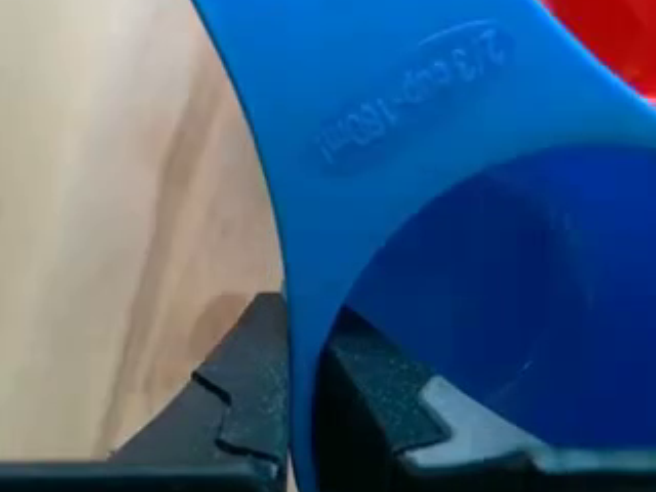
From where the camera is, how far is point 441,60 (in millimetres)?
83

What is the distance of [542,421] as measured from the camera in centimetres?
12.7

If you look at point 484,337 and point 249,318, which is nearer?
point 249,318

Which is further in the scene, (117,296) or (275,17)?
(117,296)

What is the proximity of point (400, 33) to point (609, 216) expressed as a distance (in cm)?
6.0

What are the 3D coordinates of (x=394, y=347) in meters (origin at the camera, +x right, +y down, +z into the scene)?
(0.008, 0.013, 0.086)

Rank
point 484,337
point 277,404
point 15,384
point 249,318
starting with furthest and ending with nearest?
1. point 15,384
2. point 484,337
3. point 249,318
4. point 277,404

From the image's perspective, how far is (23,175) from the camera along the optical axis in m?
0.207

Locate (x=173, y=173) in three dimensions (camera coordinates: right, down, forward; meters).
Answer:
(-0.052, -0.024, 0.219)

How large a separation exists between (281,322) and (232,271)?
135 millimetres

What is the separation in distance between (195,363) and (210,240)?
4.1 centimetres

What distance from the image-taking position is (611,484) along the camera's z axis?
0.124 feet

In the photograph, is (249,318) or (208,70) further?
(208,70)

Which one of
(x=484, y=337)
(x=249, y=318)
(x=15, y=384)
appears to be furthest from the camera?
(x=15, y=384)

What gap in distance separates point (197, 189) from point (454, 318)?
121mm

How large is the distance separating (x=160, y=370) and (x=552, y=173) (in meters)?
0.147

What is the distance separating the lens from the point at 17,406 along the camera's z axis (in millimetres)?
208

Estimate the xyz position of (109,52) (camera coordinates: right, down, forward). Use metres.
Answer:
(-0.073, -0.065, 0.213)

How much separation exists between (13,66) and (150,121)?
0.049 metres

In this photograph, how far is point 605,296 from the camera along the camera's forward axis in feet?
0.420

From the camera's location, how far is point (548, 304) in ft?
0.427

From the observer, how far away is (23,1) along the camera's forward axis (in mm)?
205

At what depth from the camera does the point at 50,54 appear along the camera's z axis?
0.682ft
